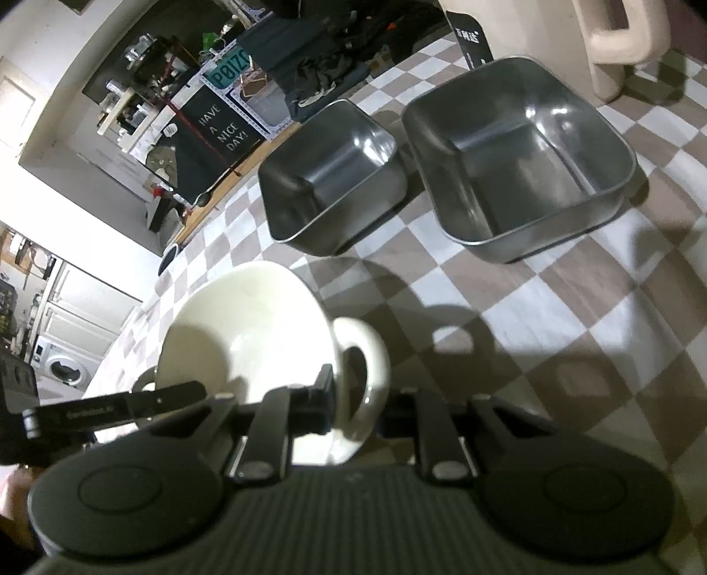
(1) hey which is further back, the point at column 78, row 235 or the point at column 614, row 271
Solution: the point at column 78, row 235
(2) hey which is further back, the point at column 362, row 304 or the point at column 135, row 199
Solution: the point at column 135, row 199
(3) hey which is further back, the point at column 485, row 294 or the point at column 456, row 469
Solution: the point at column 485, row 294
(4) Depth reading at the point at column 116, row 243?
Solution: around 168.0 centimeters
